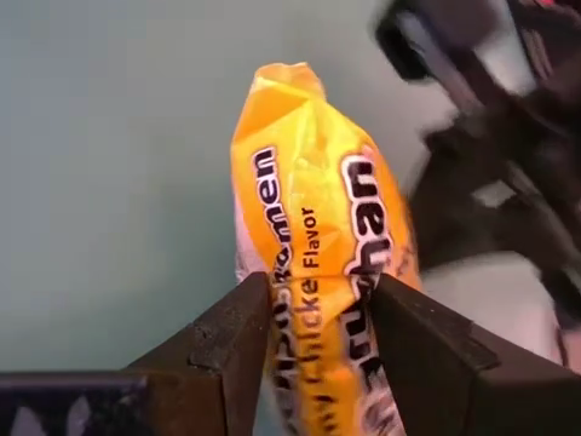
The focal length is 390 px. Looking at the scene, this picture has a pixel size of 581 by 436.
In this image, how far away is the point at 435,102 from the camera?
27.1cm

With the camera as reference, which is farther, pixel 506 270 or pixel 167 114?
pixel 506 270

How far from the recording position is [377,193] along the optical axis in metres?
0.10

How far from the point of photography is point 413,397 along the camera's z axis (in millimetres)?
79

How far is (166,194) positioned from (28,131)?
38 mm

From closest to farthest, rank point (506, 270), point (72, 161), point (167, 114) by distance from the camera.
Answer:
point (72, 161), point (167, 114), point (506, 270)

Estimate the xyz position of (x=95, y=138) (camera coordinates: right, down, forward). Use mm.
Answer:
(-52, -21, 104)

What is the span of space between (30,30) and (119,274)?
2.55 inches

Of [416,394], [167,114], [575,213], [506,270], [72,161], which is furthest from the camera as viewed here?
[506,270]

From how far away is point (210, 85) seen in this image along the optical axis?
0.442 ft

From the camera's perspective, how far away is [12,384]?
0.114 ft

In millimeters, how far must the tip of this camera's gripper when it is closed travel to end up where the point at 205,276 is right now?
37

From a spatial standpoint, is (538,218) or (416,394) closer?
(416,394)

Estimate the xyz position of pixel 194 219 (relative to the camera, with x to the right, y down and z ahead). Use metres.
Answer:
(-0.030, 0.001, 0.122)

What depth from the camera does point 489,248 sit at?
15.7 cm

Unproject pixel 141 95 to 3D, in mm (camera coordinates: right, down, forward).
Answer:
(-44, -36, 115)

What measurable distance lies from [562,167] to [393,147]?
9.5 centimetres

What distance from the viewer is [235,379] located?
6.7 cm

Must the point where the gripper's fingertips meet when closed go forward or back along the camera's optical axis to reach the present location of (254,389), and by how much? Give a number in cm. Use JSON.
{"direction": "back", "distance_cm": 2.5}

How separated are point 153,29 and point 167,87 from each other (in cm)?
1.9

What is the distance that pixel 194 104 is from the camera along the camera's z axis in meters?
0.13

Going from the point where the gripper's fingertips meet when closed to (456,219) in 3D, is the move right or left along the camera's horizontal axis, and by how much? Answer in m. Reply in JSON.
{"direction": "right", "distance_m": 0.056}

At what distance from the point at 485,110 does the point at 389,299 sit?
0.09 metres

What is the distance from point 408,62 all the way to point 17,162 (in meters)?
0.15

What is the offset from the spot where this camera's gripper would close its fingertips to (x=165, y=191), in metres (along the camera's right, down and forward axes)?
(-0.046, -0.028, 0.007)

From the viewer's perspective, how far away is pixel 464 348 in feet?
0.21

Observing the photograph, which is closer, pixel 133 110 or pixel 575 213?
pixel 133 110
